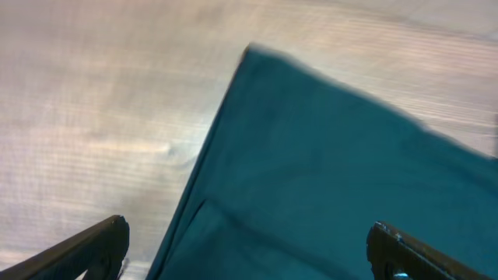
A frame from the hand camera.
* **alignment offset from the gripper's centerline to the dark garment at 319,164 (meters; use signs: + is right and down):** [0.084, 0.088]
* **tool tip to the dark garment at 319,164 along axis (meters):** 0.191
